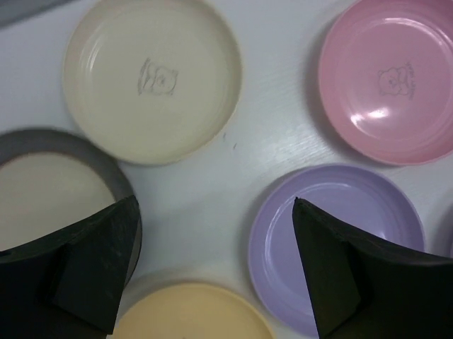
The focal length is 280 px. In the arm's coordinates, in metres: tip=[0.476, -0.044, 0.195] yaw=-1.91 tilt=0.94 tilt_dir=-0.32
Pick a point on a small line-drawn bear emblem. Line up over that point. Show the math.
Small line-drawn bear emblem: pixel (158, 79)
Spot straight below the gripper: (226, 196)
Offset right in the picture ≈ -0.078 m
Offset up in the picture ≈ 0.137 m
Picture right, in the arm's axes = (cos(yaw), sin(yaw)) = (cos(-1.91), sin(-1.91)) = (-0.333, -0.943)
Picture up, in the arm's axes = (-sin(yaw), cos(yaw)) = (0.943, -0.333)
Move = offset right * picture right + offset up * picture up = -0.078 * (-0.333, -0.943) + 0.137 * (0.943, -0.333) = (0.155, 0.028) m
Goal = tip + move = (0.476, -0.044) + (0.155, 0.028) = (0.631, -0.016) m
Length of the move = sqrt(0.155^2 + 0.028^2) = 0.158 m
Lined up before moving (within 0.02 m)? 0.158 >= 0.02, so no
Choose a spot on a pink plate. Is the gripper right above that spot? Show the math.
Pink plate: pixel (386, 63)
Spot straight below the gripper: (226, 196)
Offset right in the picture ≈ 0.191 m
Offset up in the picture ≈ 0.155 m
Picture right, in the arm's axes = (cos(yaw), sin(yaw)) = (cos(-1.91), sin(-1.91)) = (-0.333, -0.943)
Picture up, in the arm's axes = (-sin(yaw), cos(yaw)) = (0.943, -0.333)
Move = offset right * picture right + offset up * picture up = 0.191 * (-0.333, -0.943) + 0.155 * (0.943, -0.333) = (0.083, -0.232) m
Goal = tip + move = (0.476, -0.044) + (0.083, -0.232) = (0.559, -0.276) m
Length of the move = sqrt(0.083^2 + (-0.232)^2) = 0.246 m
Lined up (within 0.02 m)? 0.246 >= 0.02, so no
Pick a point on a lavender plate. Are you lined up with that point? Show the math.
Lavender plate: pixel (356, 194)
Spot straight below the gripper: (226, 196)
Offset right in the picture ≈ 0.155 m
Offset up in the picture ≈ 0.000 m
Picture right, in the arm's axes = (cos(yaw), sin(yaw)) = (cos(-1.91), sin(-1.91)) = (-0.333, -0.943)
Picture up, in the arm's axes = (-sin(yaw), cos(yaw)) = (0.943, -0.333)
Move = offset right * picture right + offset up * picture up = 0.155 * (-0.333, -0.943) + 0.000 * (0.943, -0.333) = (-0.052, -0.146) m
Goal = tip + move = (0.476, -0.044) + (-0.052, -0.146) = (0.424, -0.190) m
Length of the move = sqrt((-0.052)^2 + (-0.146)^2) = 0.155 m
Lined up (within 0.02 m)? 0.155 >= 0.02, so no
